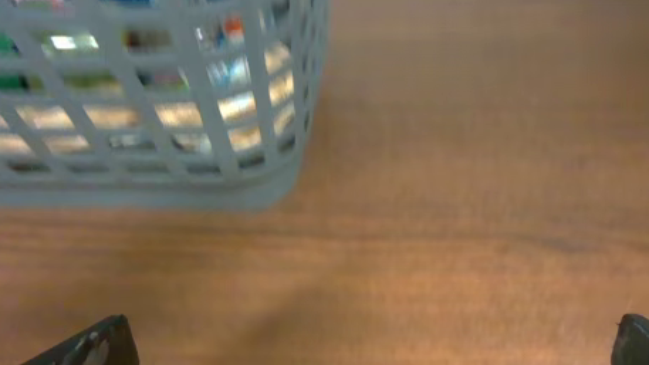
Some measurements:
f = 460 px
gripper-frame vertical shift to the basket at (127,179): Down by 6 cm.
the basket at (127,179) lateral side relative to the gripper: Left.
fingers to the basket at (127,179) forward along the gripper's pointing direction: 19 cm.
